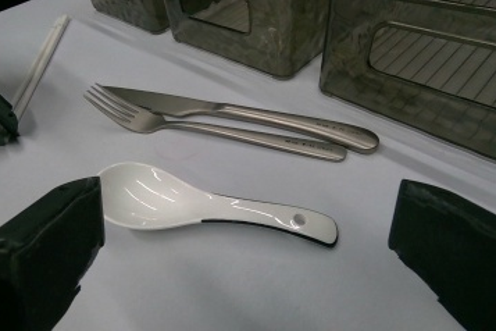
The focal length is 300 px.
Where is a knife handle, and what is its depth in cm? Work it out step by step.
Location: (345, 134)
Endpoints: (221, 104), (377, 144)
Apparent span = sqrt((377 - 221)^2 + (144 - 104)^2) = 161 px
Physical span: about 10.9 cm
Distance from the camera = focal length * physical span / apparent span = 300 * 10.9 / 161 = 20.3 cm
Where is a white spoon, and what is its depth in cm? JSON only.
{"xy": [150, 202], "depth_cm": 17.6}
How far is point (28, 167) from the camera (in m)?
0.224
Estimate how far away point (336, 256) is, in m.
0.145
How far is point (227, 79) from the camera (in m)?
0.257
